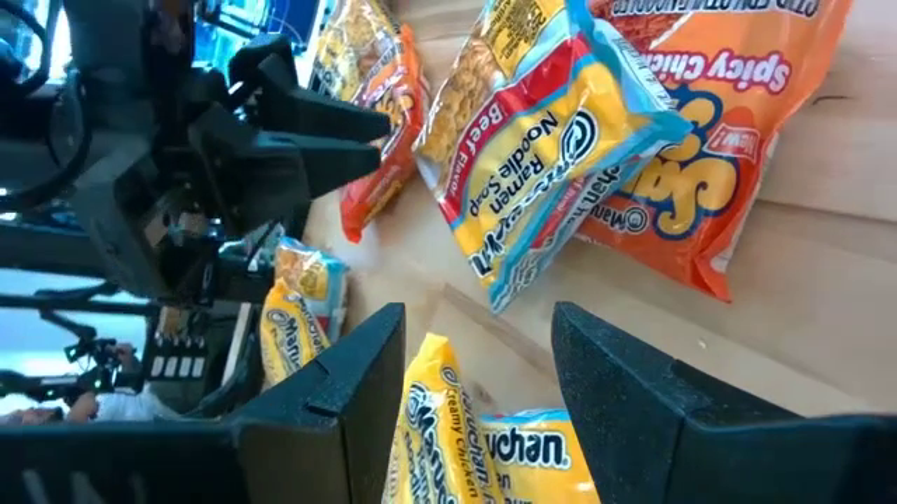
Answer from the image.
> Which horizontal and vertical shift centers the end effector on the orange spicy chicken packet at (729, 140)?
87 mm to the right and 37 mm up.
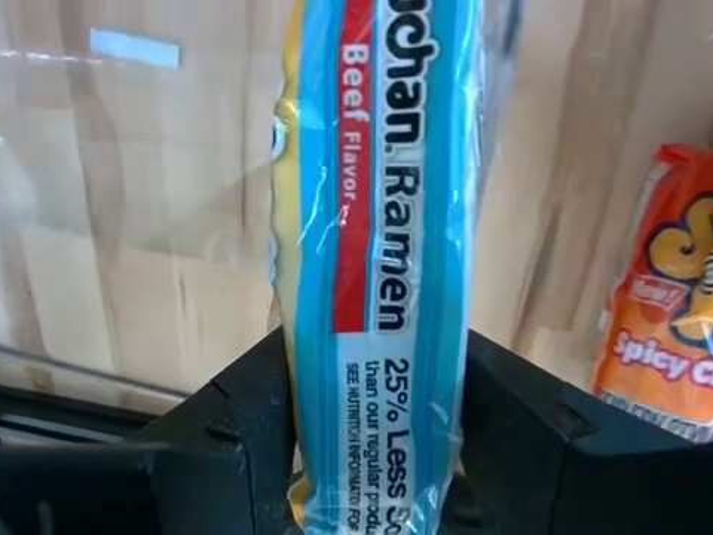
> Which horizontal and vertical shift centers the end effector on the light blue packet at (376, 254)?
4 mm to the left and 31 mm up.
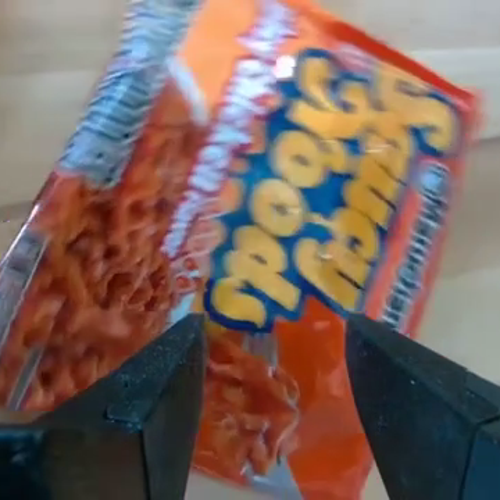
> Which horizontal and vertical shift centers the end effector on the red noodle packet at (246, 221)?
8 mm to the left and 26 mm up.
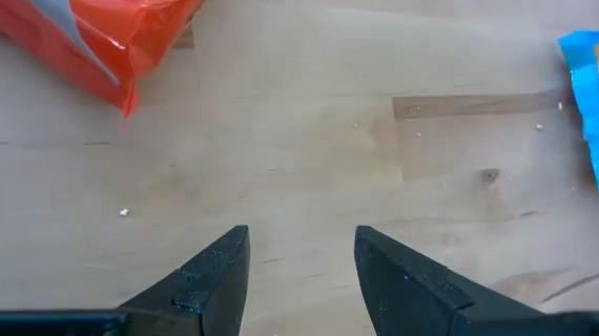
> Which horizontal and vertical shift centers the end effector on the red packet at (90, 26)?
58 mm to the left and 63 mm up.
